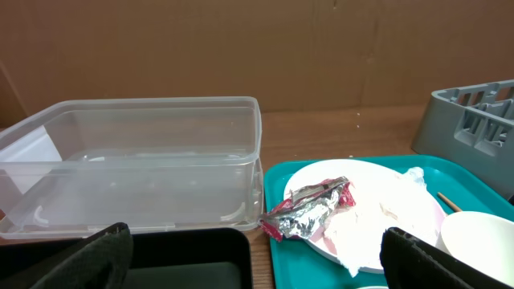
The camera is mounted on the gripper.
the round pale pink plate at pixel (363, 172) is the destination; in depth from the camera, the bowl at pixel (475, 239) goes farther
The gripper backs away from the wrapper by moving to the left.
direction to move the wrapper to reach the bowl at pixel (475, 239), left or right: right
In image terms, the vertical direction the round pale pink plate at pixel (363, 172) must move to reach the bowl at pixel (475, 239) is down.
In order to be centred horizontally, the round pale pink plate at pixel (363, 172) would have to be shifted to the left.
